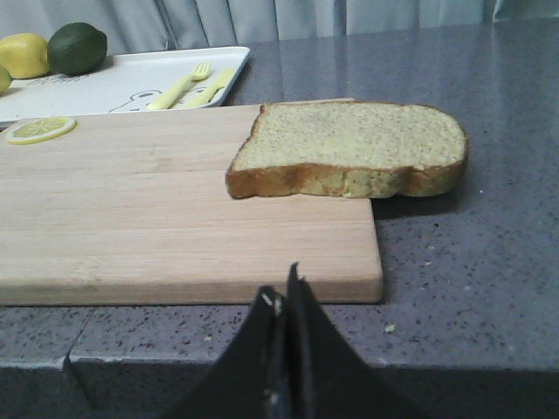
Distance of the point at 230,124 from the lens?

14.4 inches

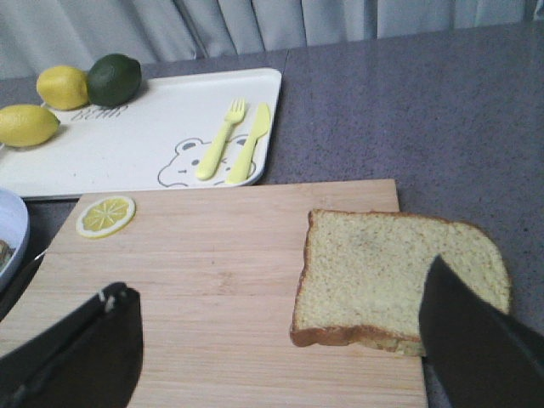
Distance of the point at 518,191 from the lens?

14.9 inches

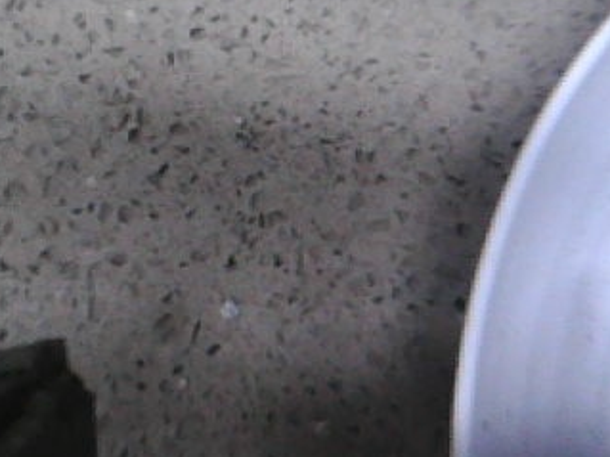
Distance of the point at 186,410 from the lens?

6.3 inches

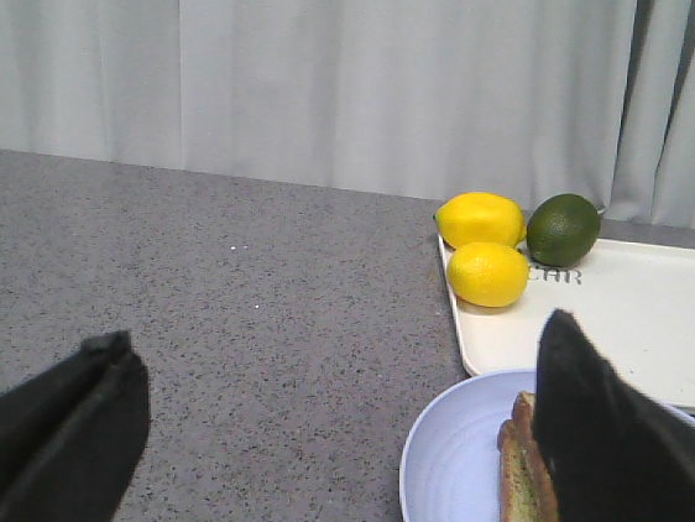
Distance of the point at 94,224 from the lens?

24.0 inches

